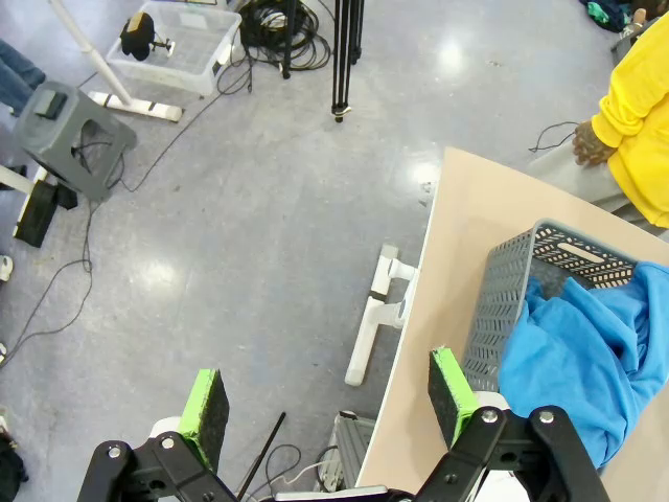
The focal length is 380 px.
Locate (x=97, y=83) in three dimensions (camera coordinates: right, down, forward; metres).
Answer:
(-1.135, -0.820, 1.444)

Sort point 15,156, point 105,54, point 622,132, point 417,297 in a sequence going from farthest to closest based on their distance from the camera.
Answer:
point 105,54, point 15,156, point 622,132, point 417,297

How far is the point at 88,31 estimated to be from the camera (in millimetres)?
1526

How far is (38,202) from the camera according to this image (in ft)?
4.16

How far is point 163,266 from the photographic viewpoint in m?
1.33

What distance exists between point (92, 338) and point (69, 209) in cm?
55.6

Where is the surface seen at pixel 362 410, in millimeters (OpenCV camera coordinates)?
(105, 572, 1300)

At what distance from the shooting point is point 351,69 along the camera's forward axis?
148.9 cm

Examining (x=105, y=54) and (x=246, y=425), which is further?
(x=105, y=54)

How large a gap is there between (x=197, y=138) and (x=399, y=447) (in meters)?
1.35

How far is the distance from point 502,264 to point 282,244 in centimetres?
101.1

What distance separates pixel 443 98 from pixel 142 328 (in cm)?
154.4

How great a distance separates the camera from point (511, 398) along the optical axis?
319 mm

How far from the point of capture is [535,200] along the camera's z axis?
515 millimetres

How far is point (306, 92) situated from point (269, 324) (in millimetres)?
933

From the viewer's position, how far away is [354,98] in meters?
1.47

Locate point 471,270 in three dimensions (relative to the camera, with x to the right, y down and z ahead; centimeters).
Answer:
(18.9, 2.3, 49.4)

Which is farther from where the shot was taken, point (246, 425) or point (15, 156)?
point (15, 156)

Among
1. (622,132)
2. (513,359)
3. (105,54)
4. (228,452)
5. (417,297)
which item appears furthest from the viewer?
(105,54)

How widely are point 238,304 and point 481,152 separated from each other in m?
1.15

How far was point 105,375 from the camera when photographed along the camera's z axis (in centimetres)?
125.6

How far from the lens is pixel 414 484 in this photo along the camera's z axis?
1.472 feet

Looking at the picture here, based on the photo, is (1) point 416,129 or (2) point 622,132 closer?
(2) point 622,132
